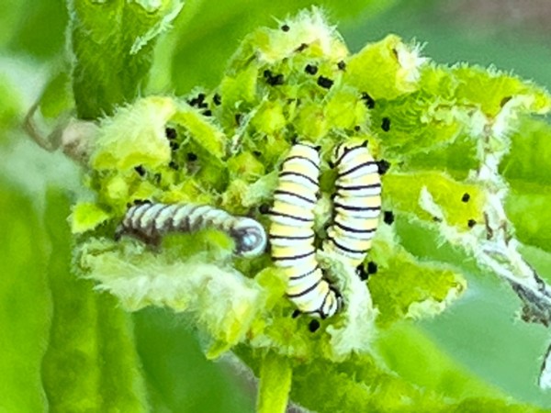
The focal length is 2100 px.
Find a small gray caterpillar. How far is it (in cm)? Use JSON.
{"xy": [192, 221], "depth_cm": 14.7}
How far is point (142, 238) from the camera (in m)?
0.152
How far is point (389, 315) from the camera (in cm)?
15.6
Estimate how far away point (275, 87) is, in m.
0.154
